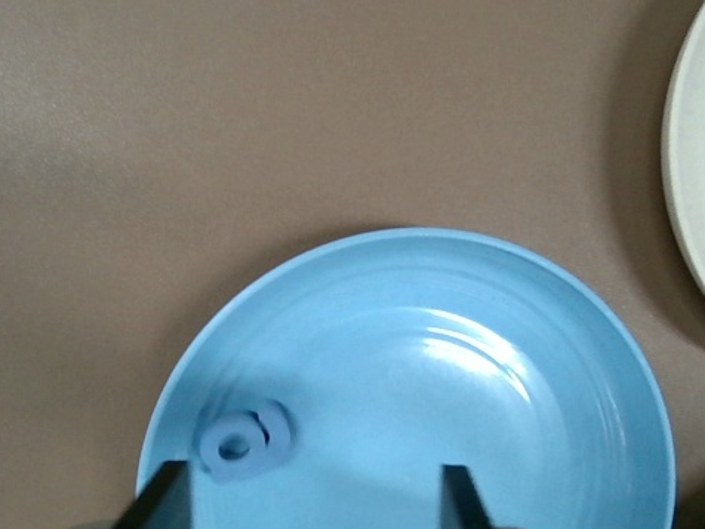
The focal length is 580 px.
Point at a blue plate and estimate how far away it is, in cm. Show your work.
Pixel: (416, 350)
Opposite edges: (139, 473), (657, 391)
Size in the image = sqrt((657 - 139)**2 + (473 - 391)**2) = 524 px
Real size ~ 18.7 cm
Distance from the camera = focal length * real size / size in the image = 580 * 18.7 / 524 = 20.7 cm
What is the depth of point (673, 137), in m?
0.21
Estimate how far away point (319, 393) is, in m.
0.22
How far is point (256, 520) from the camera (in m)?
0.22
